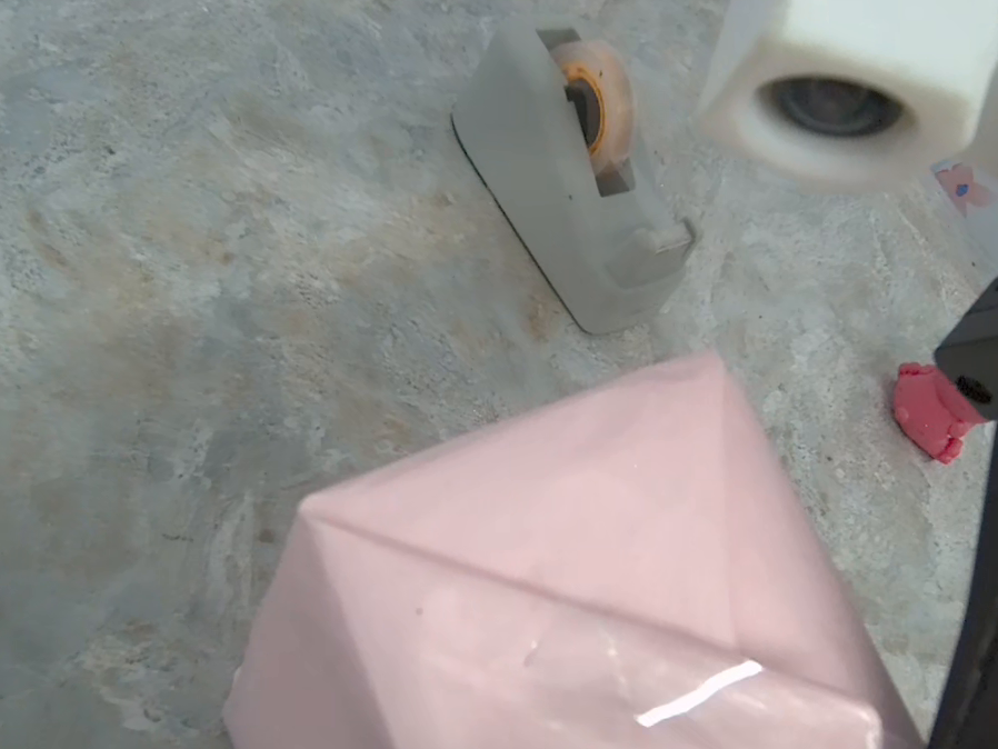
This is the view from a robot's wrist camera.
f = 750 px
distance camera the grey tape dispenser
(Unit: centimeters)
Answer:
That's 29.2 cm.
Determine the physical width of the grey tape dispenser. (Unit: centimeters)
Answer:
That'd be about 6.1 cm.
